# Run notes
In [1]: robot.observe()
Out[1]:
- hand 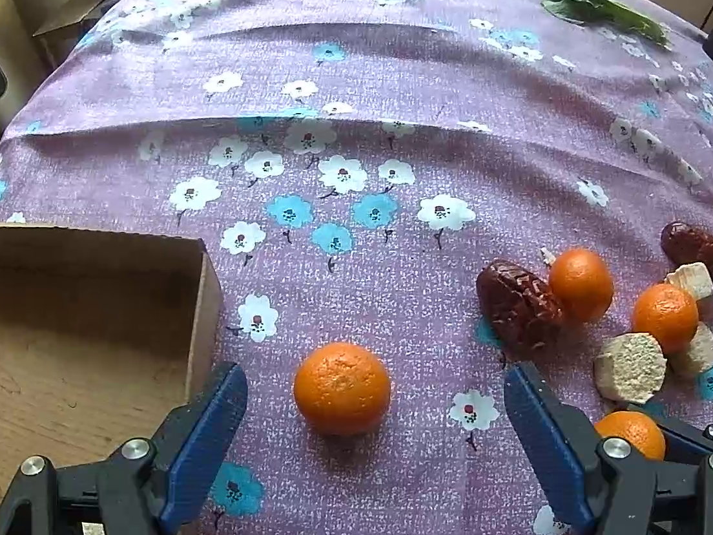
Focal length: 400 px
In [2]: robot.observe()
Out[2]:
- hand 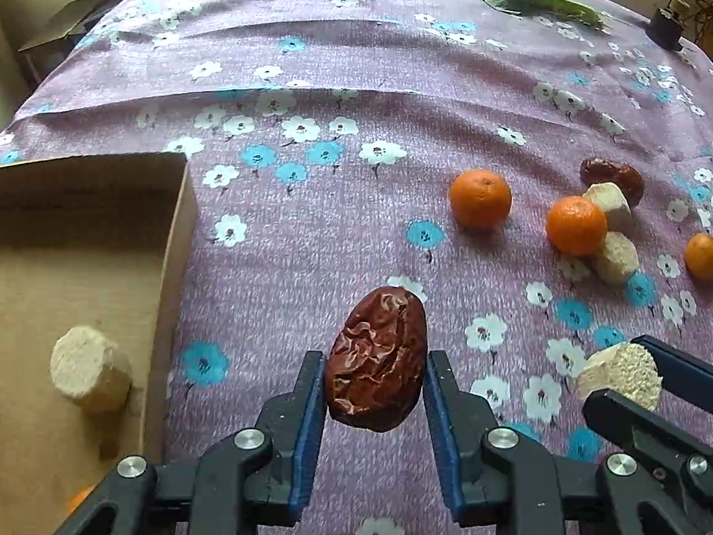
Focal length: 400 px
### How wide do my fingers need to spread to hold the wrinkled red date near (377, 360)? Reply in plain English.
Just about 2.8 centimeters.

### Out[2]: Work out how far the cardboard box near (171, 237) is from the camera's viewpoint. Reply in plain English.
15.5 centimeters.

